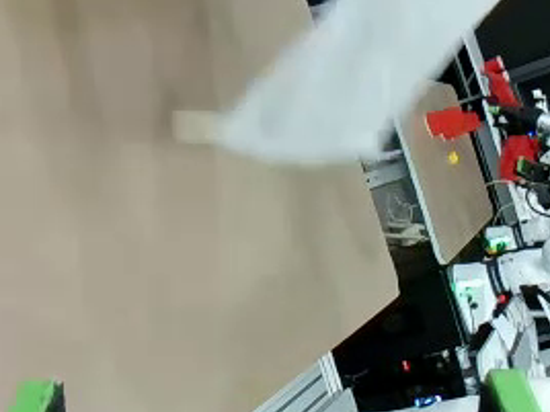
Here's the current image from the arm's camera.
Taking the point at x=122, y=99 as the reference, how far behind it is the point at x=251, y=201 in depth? 0.180 m
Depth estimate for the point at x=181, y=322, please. 0.671 m
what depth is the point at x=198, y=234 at 0.744 m
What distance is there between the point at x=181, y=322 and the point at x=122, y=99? 0.216 m
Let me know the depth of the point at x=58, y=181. 0.577 m
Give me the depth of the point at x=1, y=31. 0.559 m
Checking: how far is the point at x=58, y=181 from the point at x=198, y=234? 0.198 m
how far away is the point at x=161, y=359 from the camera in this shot 0.626 m
